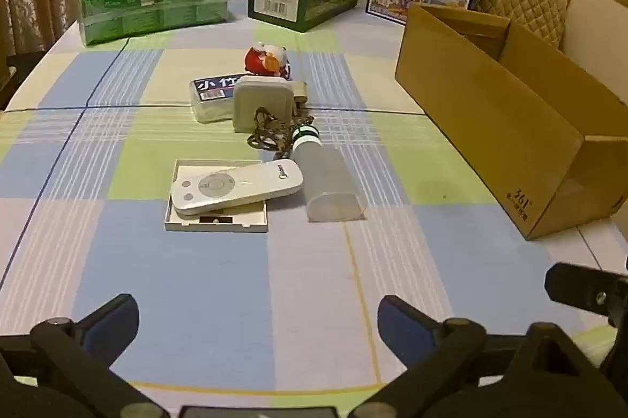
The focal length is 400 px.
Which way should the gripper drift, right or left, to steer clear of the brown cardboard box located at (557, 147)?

Left.

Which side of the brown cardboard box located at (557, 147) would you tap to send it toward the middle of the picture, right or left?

Right.

